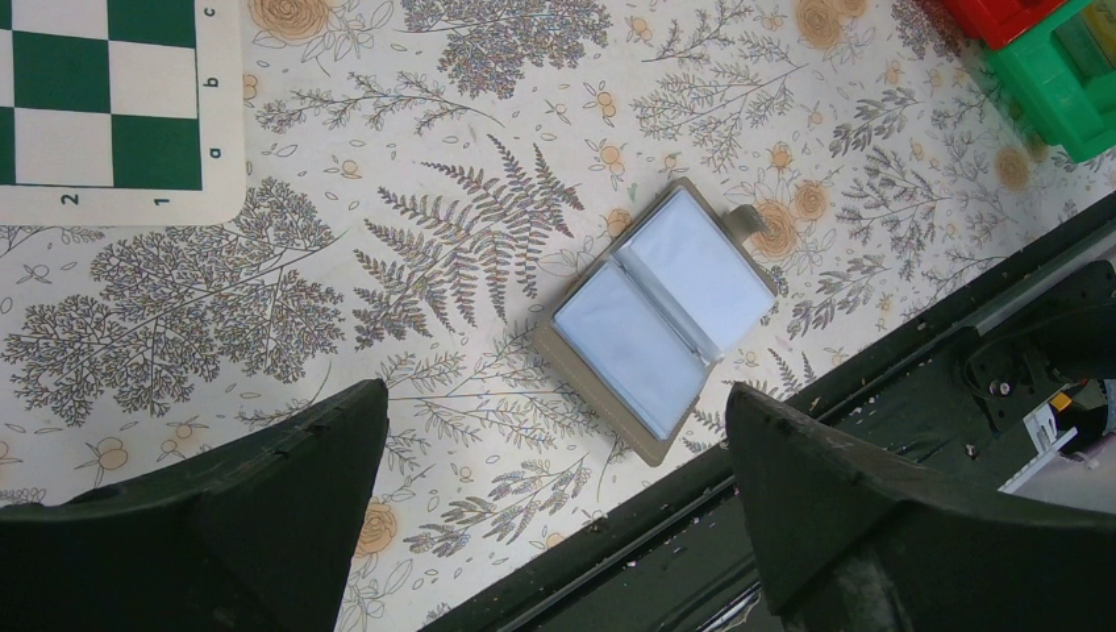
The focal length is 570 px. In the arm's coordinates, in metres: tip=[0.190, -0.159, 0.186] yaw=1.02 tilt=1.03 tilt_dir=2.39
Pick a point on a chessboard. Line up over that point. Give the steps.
Chessboard: pixel (121, 92)
Where the gripper would land: (455, 392)
Error right in the image ≈ -0.168 m
Error up in the image ≈ 0.144 m
Image right, in the arm's axes = (cos(yaw), sin(yaw)) = (cos(1.02), sin(1.02)) = (0.523, 0.852)
Image up, in the arm's axes = (-sin(yaw), cos(yaw)) = (-0.852, 0.523)
Move = error right × image right + error up × image up = -0.168 × (0.523, 0.852) + 0.144 × (-0.852, 0.523) = (-0.211, -0.068) m
New position = tip + move = (0.190, -0.159) + (-0.211, -0.068) = (-0.021, -0.227) m
Distance to move = √((-0.211)² + (-0.068)²) = 0.222 m
Lined up before moving (within 0.02 m)? 0.222 ≥ 0.02, so no
